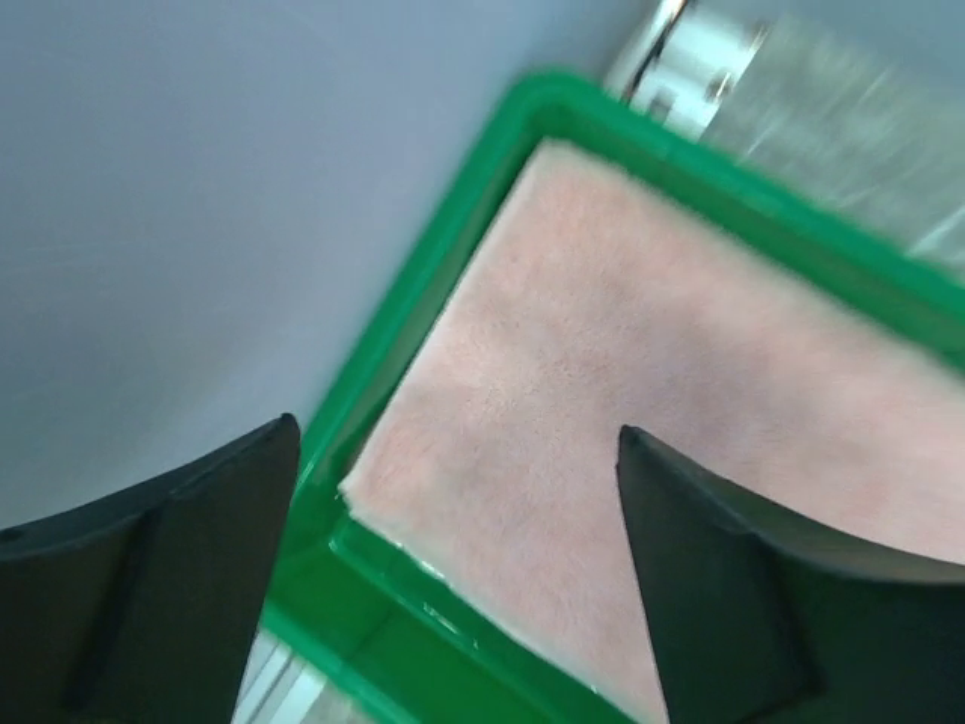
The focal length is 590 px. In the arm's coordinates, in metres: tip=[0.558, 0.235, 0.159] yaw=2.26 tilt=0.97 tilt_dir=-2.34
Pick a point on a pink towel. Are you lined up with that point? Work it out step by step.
Pink towel: at (600, 312)
Spot straight below the gripper: (508, 427)
Offset right in the picture ≈ 0.038 m
Offset up in the picture ≈ 0.046 m
Picture right, in the arm's axes = (cos(yaw), sin(yaw)) = (cos(2.26), sin(2.26)) = (-0.636, 0.772)
Picture up, in the arm's axes = (-sin(yaw), cos(yaw)) = (-0.772, -0.636)
Move = offset right × picture right + offset up × picture up = 0.038 × (-0.636, 0.772) + 0.046 × (-0.772, -0.636) = (-0.060, 0.000) m
New position = tip + move = (0.558, 0.235) + (-0.060, 0.000) = (0.498, 0.235) m
Distance to move = √((-0.060)² + 0.000²) = 0.060 m
Lined up (within 0.02 m)? 0.060 ≥ 0.02, so no
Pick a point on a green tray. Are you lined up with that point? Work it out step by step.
Green tray: at (353, 604)
Spot straight below the gripper: (508, 427)
Offset right in the picture ≈ -0.067 m
Offset up in the picture ≈ -0.077 m
Picture right, in the arm's axes = (cos(yaw), sin(yaw)) = (cos(2.26), sin(2.26)) = (-0.636, 0.772)
Picture up, in the arm's axes = (-sin(yaw), cos(yaw)) = (-0.772, -0.636)
Move = offset right × picture right + offset up × picture up = -0.067 × (-0.636, 0.772) + (-0.077) × (-0.772, -0.636) = (0.102, -0.003) m
New position = tip + move = (0.558, 0.235) + (0.102, -0.003) = (0.660, 0.232) m
Distance to move = √(0.102² + (-0.003)²) = 0.102 m
Lined up (within 0.02 m)? 0.102 ≥ 0.02, so no
